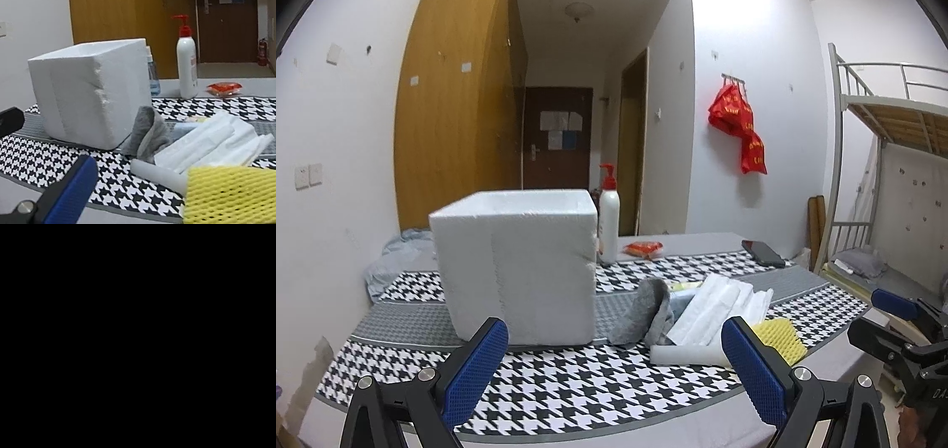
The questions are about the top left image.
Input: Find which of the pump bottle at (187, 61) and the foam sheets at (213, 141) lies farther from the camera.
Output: The pump bottle
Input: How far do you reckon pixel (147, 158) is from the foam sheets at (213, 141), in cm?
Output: 10 cm
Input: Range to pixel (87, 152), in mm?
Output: 404 mm
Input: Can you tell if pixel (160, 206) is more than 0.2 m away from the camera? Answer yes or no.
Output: Yes
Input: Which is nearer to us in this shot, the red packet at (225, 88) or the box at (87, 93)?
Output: The box
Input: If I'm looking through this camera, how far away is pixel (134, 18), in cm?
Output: 156 cm
